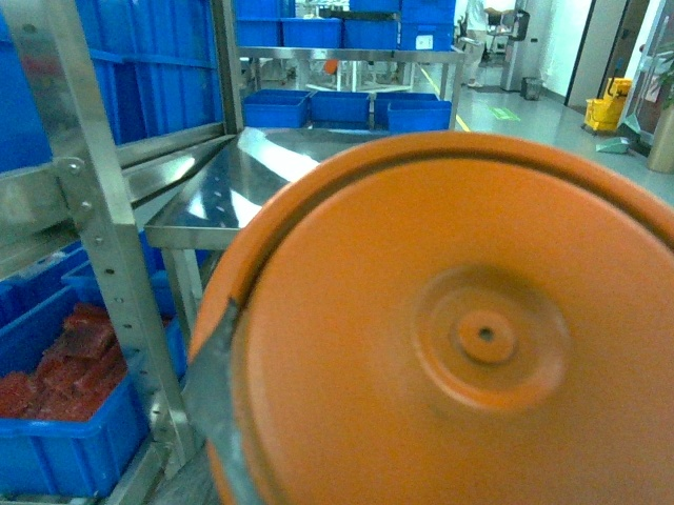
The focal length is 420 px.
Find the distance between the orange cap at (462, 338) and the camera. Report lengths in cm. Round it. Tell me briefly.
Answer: About 10 cm from the camera.
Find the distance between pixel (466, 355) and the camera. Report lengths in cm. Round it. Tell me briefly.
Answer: 10 cm or so.
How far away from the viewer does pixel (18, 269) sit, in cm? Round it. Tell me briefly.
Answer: Approximately 46 cm.
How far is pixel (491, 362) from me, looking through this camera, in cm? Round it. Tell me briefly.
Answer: Approximately 10 cm.
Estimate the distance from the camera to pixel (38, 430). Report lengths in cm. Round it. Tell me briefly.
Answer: Somewhere near 64 cm.
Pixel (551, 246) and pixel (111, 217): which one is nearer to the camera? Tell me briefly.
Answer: Looks like pixel (551, 246).
